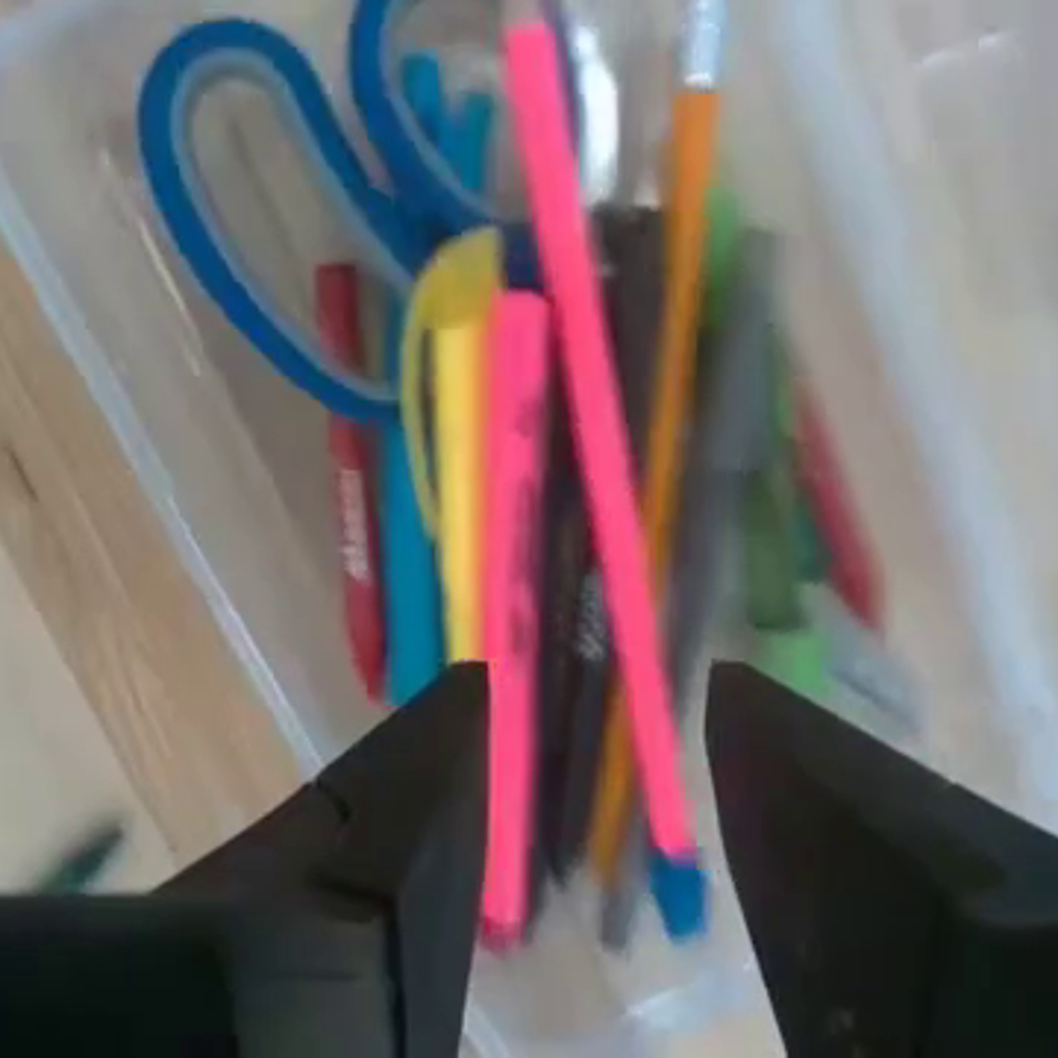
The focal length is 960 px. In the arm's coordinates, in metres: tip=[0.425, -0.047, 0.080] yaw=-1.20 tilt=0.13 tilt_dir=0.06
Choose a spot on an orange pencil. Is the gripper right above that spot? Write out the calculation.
Orange pencil: at (677, 324)
Spot straight below the gripper: (560, 565)
Offset right in the picture ≈ 0.019 m
Offset up in the picture ≈ 0.041 m
Picture right, in the arm's axes = (cos(yaw), sin(yaw)) = (cos(-1.20), sin(-1.20)) = (0.362, -0.932)
Picture up, in the arm's axes = (-sin(yaw), cos(yaw)) = (0.932, 0.362)
Move = offset right · picture right + offset up · picture up = 0.019 · (0.362, -0.932) + 0.041 · (0.932, 0.362) = (0.045, -0.003) m
Target = tip + move = (0.425, -0.047) + (0.045, -0.003) = (0.470, -0.050) m
Distance to move = √(0.045² + (-0.003)²) = 0.045 m
Lined up (within 0.02 m)? 0.045 ≥ 0.02, so no
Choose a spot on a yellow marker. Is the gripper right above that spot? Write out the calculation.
Yellow marker: at (445, 383)
Spot straight below the gripper: (560, 565)
Offset right in the picture ≈ -0.019 m
Offset up in the picture ≈ 0.032 m
Picture right, in the arm's axes = (cos(yaw), sin(yaw)) = (cos(-1.20), sin(-1.20)) = (0.362, -0.932)
Picture up, in the arm's axes = (-sin(yaw), cos(yaw)) = (0.932, 0.362)
Move = offset right · picture right + offset up · picture up = -0.019 · (0.362, -0.932) + 0.032 · (0.932, 0.362) = (0.023, 0.029) m
Target = tip + move = (0.425, -0.047) + (0.023, 0.029) = (0.448, -0.018) m
Distance to move = √(0.023² + 0.029²) = 0.037 m
Lined up (within 0.02 m)? 0.037 ≥ 0.02, so no
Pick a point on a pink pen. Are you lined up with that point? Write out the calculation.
Pink pen: at (580, 412)
Spot straight below the gripper: (560, 565)
Offset right in the picture ≈ 0.002 m
Offset up in the picture ≈ 0.028 m
Picture right, in the arm's axes = (cos(yaw), sin(yaw)) = (cos(-1.20), sin(-1.20)) = (0.362, -0.932)
Picture up, in the arm's axes = (-sin(yaw), cos(yaw)) = (0.932, 0.362)
Move = offset right · picture right + offset up · picture up = 0.002 · (0.362, -0.932) + 0.028 · (0.932, 0.362) = (0.027, 0.008) m
Target = tip + move = (0.425, -0.047) + (0.027, 0.008) = (0.452, -0.039) m
Distance to move = √(0.027² + 0.008²) = 0.028 m
Lined up (within 0.02 m)? 0.028 ≥ 0.02, so no
